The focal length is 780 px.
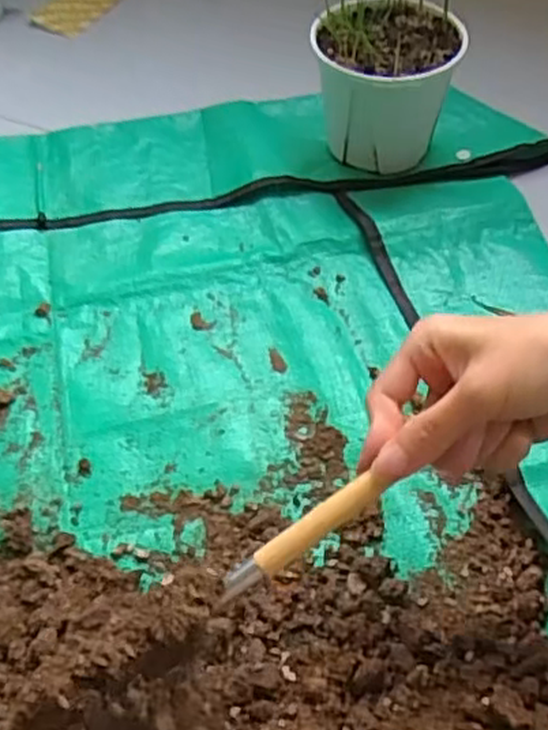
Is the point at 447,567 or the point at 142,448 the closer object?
the point at 447,567

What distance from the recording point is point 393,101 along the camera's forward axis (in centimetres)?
56.4

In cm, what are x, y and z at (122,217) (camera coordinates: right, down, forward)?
(-11.9, -11.6, 60.7)

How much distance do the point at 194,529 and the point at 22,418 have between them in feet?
0.443

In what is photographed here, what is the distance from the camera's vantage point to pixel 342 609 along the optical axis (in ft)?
1.365

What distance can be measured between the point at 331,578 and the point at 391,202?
298mm

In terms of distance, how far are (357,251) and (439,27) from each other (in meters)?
0.186

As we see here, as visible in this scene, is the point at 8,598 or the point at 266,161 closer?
the point at 8,598

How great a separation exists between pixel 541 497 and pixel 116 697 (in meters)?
0.251

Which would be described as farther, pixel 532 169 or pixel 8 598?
pixel 532 169

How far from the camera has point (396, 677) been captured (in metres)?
0.392

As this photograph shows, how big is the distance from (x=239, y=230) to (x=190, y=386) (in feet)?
0.474

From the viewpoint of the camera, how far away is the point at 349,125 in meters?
0.593

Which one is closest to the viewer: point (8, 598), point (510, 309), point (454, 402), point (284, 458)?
point (454, 402)

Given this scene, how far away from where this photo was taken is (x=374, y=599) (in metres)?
0.421

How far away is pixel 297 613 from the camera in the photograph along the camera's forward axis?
16.21 inches

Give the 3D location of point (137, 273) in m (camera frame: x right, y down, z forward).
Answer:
(-0.098, -0.067, 0.561)

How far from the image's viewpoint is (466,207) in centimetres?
58.7

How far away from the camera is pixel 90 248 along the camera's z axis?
1.909ft

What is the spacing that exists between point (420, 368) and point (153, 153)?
14.86 inches

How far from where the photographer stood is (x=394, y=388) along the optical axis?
0.354 m

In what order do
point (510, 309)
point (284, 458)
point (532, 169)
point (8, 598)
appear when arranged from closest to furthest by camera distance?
point (8, 598) → point (284, 458) → point (510, 309) → point (532, 169)

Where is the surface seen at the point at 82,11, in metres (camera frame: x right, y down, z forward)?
(-0.194, -0.358, 0.772)
